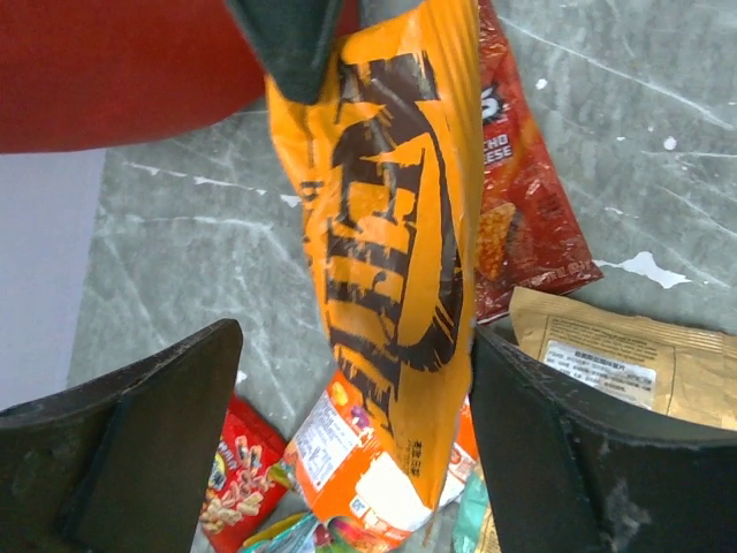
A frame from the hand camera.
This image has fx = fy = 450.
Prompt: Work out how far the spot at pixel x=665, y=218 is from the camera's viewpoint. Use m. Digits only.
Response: 0.289

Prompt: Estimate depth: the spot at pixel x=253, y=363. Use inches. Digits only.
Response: 17.1

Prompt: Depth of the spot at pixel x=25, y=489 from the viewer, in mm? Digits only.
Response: 59

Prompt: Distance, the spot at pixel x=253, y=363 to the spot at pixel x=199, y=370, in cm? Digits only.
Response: 33.1

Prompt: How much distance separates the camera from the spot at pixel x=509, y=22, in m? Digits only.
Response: 0.335

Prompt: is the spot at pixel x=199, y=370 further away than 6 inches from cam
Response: No

